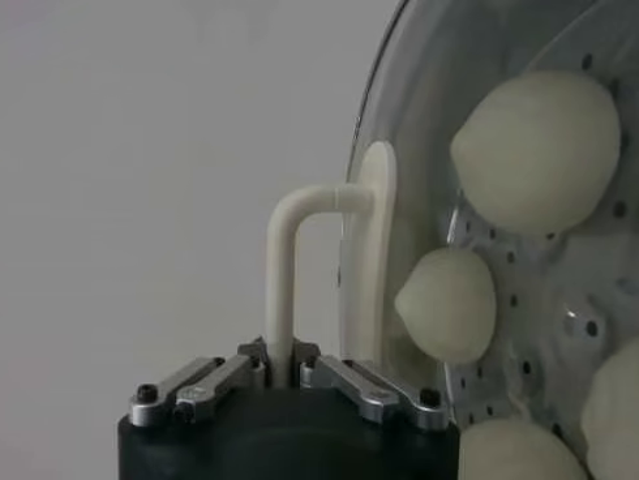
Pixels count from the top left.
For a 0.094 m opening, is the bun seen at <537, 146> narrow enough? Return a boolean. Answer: True
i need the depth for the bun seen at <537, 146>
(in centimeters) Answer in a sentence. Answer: The camera is separated from the bun seen at <537, 146> by 17.3 cm.
